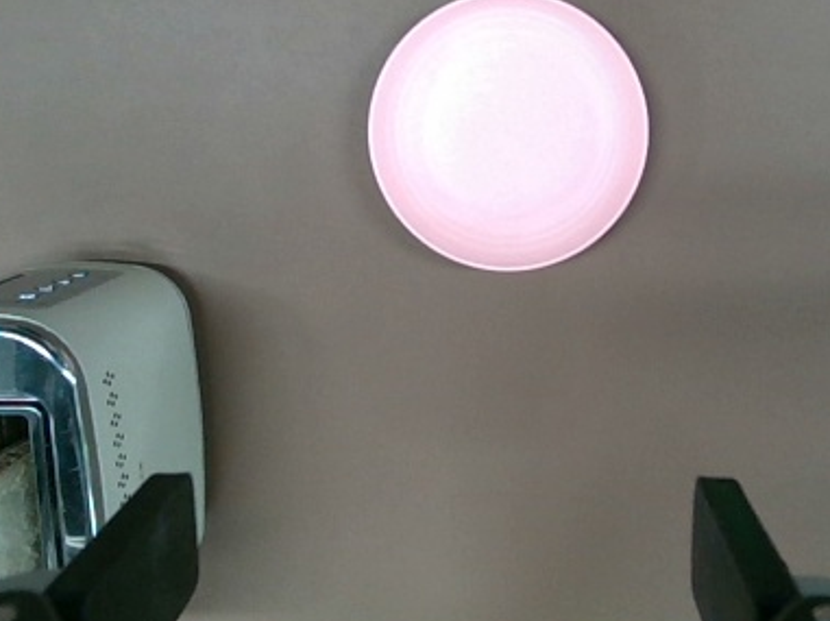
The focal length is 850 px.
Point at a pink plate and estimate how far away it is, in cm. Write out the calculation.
Pixel: (506, 112)
Opposite edges: (369, 130), (648, 130)
Apparent size = 648 - 369 = 279 px
Real size ≈ 20.1 cm
Distance = focal length * real size / apparent size = 850 * 20.1 / 279 = 61.2 cm
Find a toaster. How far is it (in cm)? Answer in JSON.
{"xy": [66, 358], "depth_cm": 48.2}
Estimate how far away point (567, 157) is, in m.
0.622
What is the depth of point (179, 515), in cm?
14.7
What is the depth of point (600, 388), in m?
0.650
